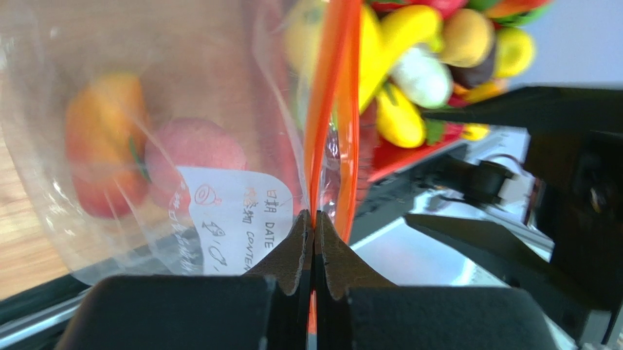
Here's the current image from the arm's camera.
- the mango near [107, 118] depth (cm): 26
